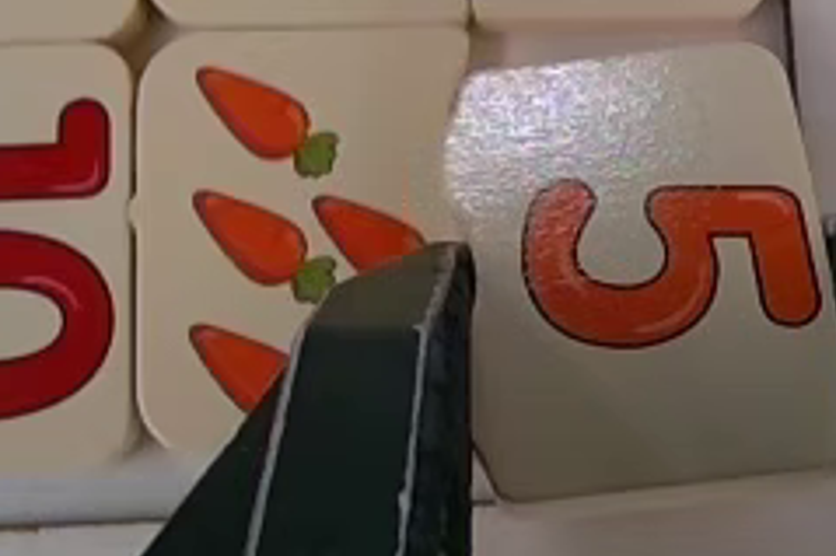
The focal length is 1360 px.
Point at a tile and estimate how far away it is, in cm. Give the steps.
Pixel: (659, 330)
Opposite edges: (619, 60), (670, 484)
Apparent size = sqrt((670 - 619)^2 + (484 - 60)^2) = 427 px
True size ≈ 3.2 cm
Depth = focal length * true size / apparent size = 1360 * 3.2 / 427 = 10.2 cm
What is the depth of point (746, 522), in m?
0.114
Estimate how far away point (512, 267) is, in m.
0.099
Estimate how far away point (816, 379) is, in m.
0.095
